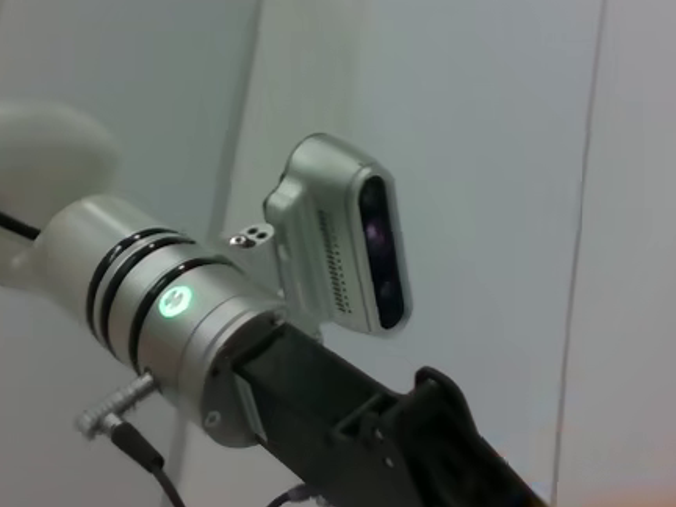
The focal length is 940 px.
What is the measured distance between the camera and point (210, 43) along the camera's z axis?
4.363ft

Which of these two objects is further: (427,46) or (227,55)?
(227,55)

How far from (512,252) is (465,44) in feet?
0.685

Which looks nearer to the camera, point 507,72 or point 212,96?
point 507,72

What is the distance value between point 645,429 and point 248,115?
0.795 metres

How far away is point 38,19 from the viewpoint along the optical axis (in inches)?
48.76

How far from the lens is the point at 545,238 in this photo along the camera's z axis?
0.675 m

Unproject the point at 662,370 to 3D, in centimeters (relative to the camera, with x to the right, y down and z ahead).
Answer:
(18.8, 6.7, 56.8)

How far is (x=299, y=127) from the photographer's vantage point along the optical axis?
1.086 m

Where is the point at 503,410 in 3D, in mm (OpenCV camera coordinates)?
(116, 111, 684)

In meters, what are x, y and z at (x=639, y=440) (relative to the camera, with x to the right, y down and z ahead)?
(0.176, 0.109, 0.575)

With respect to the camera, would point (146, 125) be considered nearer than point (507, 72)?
No

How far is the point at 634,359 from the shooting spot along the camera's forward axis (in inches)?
23.12

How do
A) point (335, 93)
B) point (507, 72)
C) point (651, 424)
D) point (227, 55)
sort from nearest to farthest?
1. point (651, 424)
2. point (507, 72)
3. point (335, 93)
4. point (227, 55)

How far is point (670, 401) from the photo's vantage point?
0.559 metres

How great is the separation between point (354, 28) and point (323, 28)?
8.2 centimetres

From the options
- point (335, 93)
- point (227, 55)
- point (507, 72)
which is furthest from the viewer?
point (227, 55)

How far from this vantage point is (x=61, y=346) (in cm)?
119.1

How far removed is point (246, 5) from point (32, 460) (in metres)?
0.687

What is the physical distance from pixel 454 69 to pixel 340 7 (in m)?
0.280

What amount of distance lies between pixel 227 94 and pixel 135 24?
160 mm

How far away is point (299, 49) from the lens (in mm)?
1132

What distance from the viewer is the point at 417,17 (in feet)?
2.924
